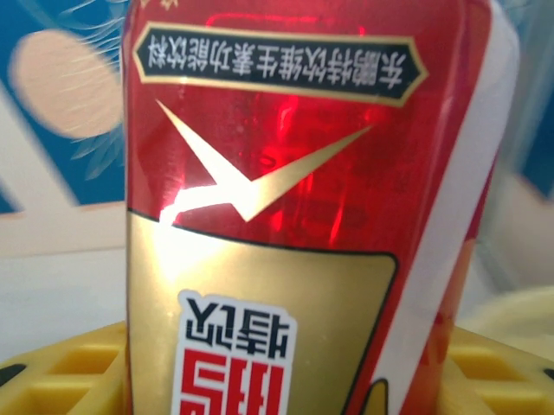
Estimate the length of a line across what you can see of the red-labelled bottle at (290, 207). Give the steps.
True size ≈ 5.9 cm
Endpoints: (127, 207), (476, 207)
Size in pixels = 476 − 127 = 349 px
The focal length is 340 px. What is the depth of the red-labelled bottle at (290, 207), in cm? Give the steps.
Distance = focal length × true size / size in pixels = 340 × 5.9 / 349 = 5.7 cm
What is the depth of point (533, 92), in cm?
49.7
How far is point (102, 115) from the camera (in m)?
0.566
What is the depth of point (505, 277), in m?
0.588
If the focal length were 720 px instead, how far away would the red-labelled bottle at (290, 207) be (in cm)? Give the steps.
Distance = focal length × true size / size in pixels = 720 × 5.9 / 349 = 12.2 cm
